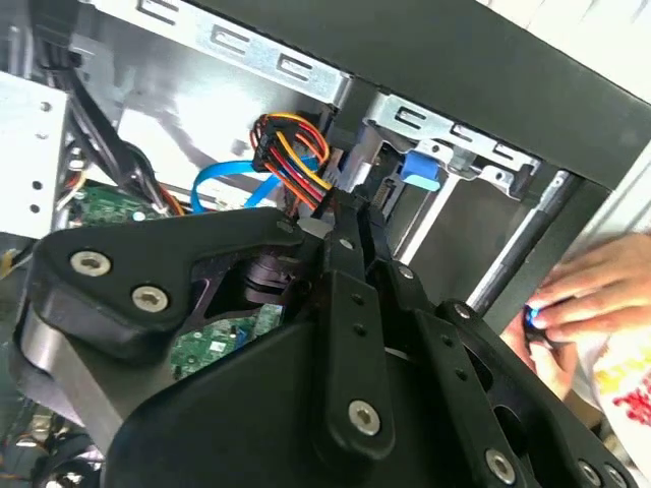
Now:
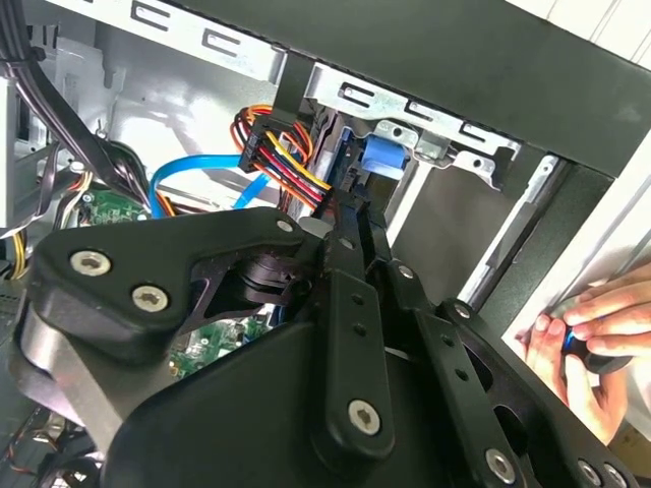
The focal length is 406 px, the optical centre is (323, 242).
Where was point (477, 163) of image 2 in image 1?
[499, 175]
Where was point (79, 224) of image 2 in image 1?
[70, 222]
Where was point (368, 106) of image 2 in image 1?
[419, 128]
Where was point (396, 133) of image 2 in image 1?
[434, 149]
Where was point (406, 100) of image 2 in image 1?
[452, 123]
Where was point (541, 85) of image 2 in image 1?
[564, 114]
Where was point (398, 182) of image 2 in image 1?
[428, 192]
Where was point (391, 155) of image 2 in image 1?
[427, 168]
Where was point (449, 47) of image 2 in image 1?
[494, 79]
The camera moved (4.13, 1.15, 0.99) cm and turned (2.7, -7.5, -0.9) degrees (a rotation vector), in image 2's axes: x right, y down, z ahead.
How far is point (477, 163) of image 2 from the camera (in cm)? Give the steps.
Same point in image 1: (499, 175)
Lens distortion: small
With the camera's turn undone = (499, 175) rotated by (-2.7, 7.5, 0.9) degrees = (566, 194)
Shift in x = 566 - 477 = 89 px
Pixels from centre = 566 - 323 = 243 px
Depth = (focal length × move right - pixels from centre × move ahead) / shift = (406 × 4.13 - 243 × 0.99) / 89 = (1676.78 - 240.57) / 89 = 1436.21 / 89 = 16.1 cm
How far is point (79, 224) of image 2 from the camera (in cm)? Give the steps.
Same point in image 1: (70, 222)
Lens distortion: small
With the camera's turn undone = (70, 222) rotated by (-2.7, 7.5, 0.9) degrees = (139, 239)
Shift in x = 139 - 79 = 60 px
Pixels from centre = 139 - 323 = -184 px
Depth = (focal length × move right - pixels from centre × move ahead) / shift = (406 × 4.13 - (-184) × 0.99) / 60 = (1676.78 - (-182.16)) / 60 = 1858.94 / 60 = 31.0 cm
